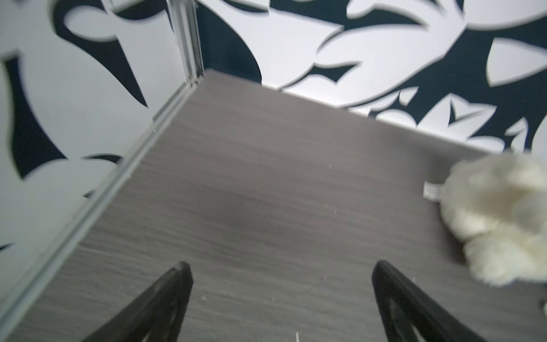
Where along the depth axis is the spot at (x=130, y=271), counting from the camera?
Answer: 7.5 in
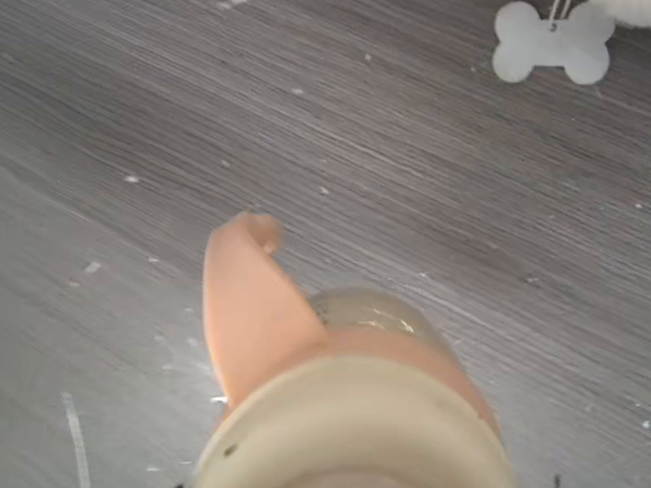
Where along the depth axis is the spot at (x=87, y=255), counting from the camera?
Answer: 13.2 in
